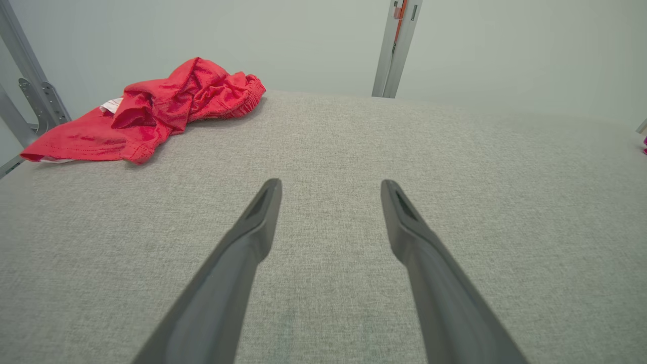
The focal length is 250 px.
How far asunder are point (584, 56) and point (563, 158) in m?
0.672

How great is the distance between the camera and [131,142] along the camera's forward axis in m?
0.233

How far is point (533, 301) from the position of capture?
0.567 ft

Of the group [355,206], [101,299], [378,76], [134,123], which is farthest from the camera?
[378,76]

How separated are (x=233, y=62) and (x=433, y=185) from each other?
0.646 m

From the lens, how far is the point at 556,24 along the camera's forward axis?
25.15 inches

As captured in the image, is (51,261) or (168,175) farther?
(168,175)

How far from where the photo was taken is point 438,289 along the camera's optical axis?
63 mm

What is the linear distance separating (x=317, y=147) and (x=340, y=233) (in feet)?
0.383

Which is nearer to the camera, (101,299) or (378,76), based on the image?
(101,299)

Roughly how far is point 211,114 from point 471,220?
0.975 feet

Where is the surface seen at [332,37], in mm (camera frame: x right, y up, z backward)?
(23, 362, -649)

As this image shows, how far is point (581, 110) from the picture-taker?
801 mm

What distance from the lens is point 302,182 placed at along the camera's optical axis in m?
0.237

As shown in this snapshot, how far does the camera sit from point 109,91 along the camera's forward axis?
71.1cm

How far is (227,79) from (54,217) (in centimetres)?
22.3

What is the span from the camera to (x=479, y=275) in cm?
18.3

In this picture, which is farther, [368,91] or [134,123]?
[368,91]

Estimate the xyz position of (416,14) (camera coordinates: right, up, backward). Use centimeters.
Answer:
(24.0, 41.1, -62.6)

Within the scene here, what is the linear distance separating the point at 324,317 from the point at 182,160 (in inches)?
7.97

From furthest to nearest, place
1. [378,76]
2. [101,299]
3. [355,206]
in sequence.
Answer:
[378,76] > [355,206] > [101,299]

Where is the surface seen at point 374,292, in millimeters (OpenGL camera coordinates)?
(35, -81, -168)

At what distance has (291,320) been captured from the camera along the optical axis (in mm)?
152
